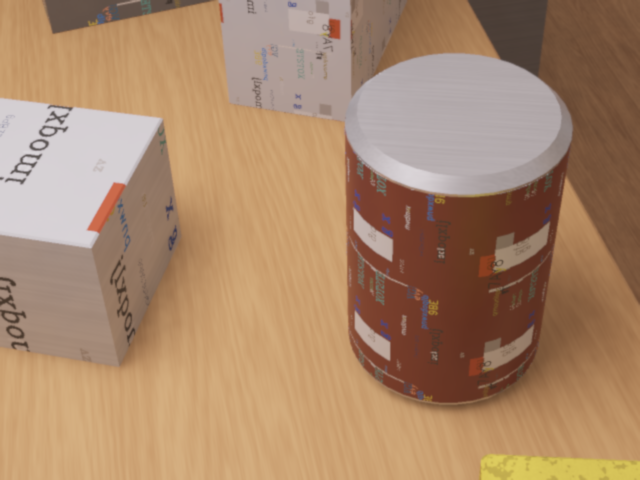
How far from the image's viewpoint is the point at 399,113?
1.177ft

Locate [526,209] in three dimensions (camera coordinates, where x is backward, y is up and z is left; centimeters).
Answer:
(-34.6, 1.0, -6.5)

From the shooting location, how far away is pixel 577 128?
203.2cm

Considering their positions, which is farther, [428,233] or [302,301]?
[302,301]

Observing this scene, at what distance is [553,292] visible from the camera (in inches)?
17.72

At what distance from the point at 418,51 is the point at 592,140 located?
149.6 centimetres

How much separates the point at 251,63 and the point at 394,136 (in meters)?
0.194

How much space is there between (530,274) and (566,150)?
4.6 centimetres

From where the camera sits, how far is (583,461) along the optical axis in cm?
35.7

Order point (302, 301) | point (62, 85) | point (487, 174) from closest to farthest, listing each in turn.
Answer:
point (487, 174) < point (302, 301) < point (62, 85)

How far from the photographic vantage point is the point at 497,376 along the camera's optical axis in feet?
1.312

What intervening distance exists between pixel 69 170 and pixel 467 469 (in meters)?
0.182

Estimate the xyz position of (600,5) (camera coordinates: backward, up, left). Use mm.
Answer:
(-2335, 496, -593)

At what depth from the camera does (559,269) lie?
18.09 inches

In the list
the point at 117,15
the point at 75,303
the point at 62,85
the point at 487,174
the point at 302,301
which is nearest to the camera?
the point at 487,174

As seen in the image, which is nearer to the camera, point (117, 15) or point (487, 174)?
point (487, 174)

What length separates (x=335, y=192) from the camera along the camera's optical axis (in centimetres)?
49.9

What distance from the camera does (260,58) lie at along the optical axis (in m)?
0.525

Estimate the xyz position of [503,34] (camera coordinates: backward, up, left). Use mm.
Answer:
(-1847, 344, -307)

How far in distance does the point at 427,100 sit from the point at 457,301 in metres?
0.067

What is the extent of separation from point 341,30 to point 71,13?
0.574 ft

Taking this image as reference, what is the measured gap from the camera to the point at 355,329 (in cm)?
41.1
